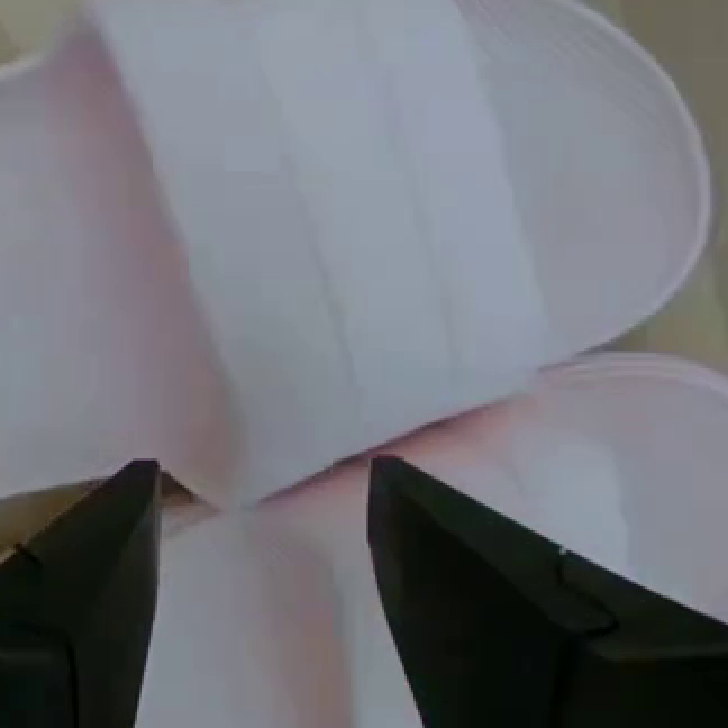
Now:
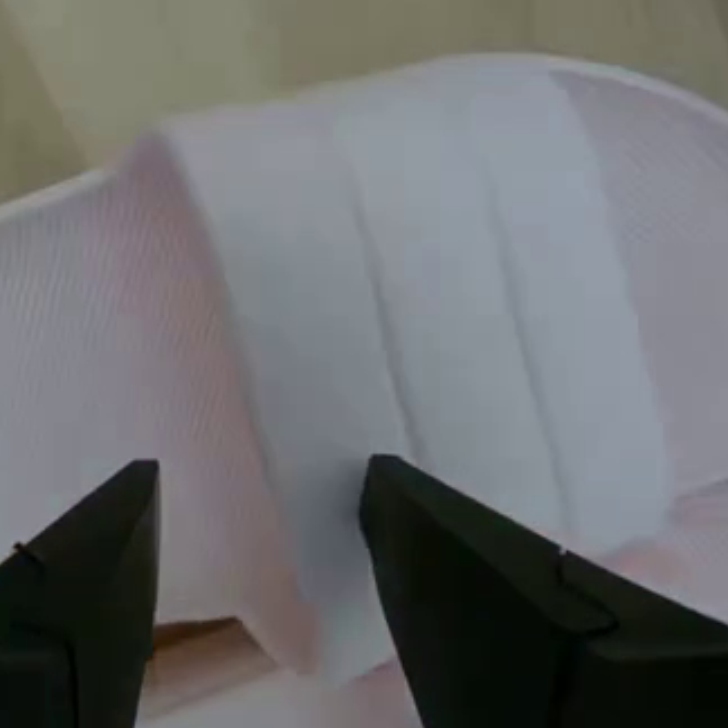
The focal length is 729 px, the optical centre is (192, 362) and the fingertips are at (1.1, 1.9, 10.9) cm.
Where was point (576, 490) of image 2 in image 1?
[466, 362]
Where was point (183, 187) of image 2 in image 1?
[114, 68]
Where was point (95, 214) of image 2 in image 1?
[33, 96]
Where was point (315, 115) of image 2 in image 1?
[231, 6]
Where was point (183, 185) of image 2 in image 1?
[114, 66]
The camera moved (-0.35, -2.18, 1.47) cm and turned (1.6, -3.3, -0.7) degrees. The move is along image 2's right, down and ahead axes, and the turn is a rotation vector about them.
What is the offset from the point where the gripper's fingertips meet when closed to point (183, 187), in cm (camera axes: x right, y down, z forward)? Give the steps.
In image 1: (114, 68)
Lens distortion: small
With the camera's turn undone = (114, 68) rotated by (-1.6, 3.3, 0.7) degrees = (160, 92)
Shift in y = 92 - 187 = -95 px
Pixels from centre = 92 - 362 = -270 px
Depth = (focal length × move down - pixels from centre × move ahead) / shift = (729 × (-2.18) - (-270) × 1.47) / (-95) = (-1589.22 - (-396.9)) / (-95) = -1192.32 / (-95) = 12.6 cm
Right of the camera = (x - centre x) × depth / focal length = (183 - 192) × 12.6 / 729 = -0.2 cm
Down from the camera = (y - centre y) × depth / focal length = (187 - 362) × 12.6 / 729 = -3.0 cm
From the fingertips = (right, down, depth) - fingertips = (-0.2, -3.0, 12.6) - (1.1, 1.9, 10.9) = (-1.3, -4.9, 1.7) cm
If I closed now, would that point be between the fingertips? no
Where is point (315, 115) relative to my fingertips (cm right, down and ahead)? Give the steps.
In image 1: (231, 6)
Lens distortion: small
With the camera's turn undone = (231, 6) rotated by (-1.6, 3.3, 0.7) degrees = (277, 30)
Shift in y = 30 - 115 = -85 px
Pixels from centre = 30 - 362 = -332 px
Depth = (focal length × move down - pixels from centre × move ahead) / shift = (729 × (-2.18) - (-332) × 1.47) / (-85) = (-1589.22 - (-488.04)) / (-85) = -1101.18 / (-85) = 13.0 cm
Right of the camera = (x - centre x) × depth / focal length = (315 - 192) × 13.0 / 729 = 2.2 cm
Down from the camera = (y - centre y) × depth / focal length = (115 - 362) × 13.0 / 729 = -4.4 cm
From the fingertips = (right, down, depth) - fingertips = (2.2, -4.4, 13.0) - (1.1, 1.9, 10.9) = (1.1, -6.3, 2.1) cm
If I closed now, would that point be between the fingertips? no
